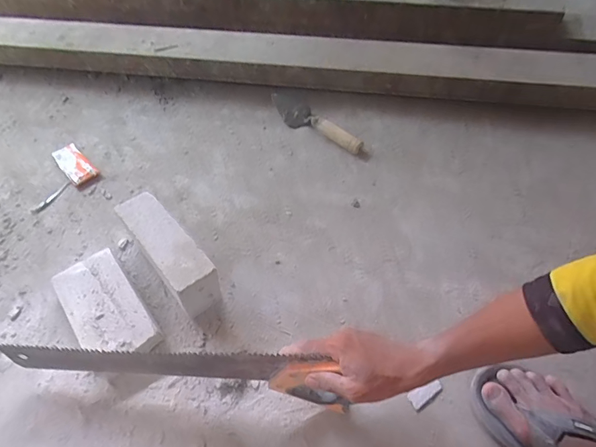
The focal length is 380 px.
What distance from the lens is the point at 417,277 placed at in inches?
25.15

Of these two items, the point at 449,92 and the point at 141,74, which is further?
the point at 141,74

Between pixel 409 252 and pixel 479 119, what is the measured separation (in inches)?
15.54

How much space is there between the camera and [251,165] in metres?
0.804

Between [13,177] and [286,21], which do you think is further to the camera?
[286,21]

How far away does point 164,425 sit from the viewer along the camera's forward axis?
52.7 centimetres

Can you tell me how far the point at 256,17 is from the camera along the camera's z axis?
1.041 meters

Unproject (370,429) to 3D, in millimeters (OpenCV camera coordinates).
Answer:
(99, 279, 518)

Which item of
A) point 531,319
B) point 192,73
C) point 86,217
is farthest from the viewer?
point 192,73

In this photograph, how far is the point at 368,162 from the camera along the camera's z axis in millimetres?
785

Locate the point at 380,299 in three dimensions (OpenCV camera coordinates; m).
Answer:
(0.135, 0.125, 0.627)

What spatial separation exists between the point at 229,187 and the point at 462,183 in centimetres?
46.4

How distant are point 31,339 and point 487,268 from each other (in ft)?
2.465

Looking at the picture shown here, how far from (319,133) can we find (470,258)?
0.398m

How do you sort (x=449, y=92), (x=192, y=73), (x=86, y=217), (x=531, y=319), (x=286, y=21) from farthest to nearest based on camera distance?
(x=286, y=21), (x=192, y=73), (x=449, y=92), (x=86, y=217), (x=531, y=319)

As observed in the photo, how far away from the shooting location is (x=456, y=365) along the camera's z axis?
0.402 metres

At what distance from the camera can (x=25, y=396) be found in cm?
55.3

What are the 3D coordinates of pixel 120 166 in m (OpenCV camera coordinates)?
(-0.382, -0.122, 0.823)

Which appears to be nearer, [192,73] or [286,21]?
[192,73]

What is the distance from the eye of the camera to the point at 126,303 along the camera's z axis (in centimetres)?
59.1

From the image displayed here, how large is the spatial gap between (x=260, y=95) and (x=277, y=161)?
20.9cm

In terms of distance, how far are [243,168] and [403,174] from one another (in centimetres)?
32.7

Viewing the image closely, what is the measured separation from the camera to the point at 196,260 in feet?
1.842
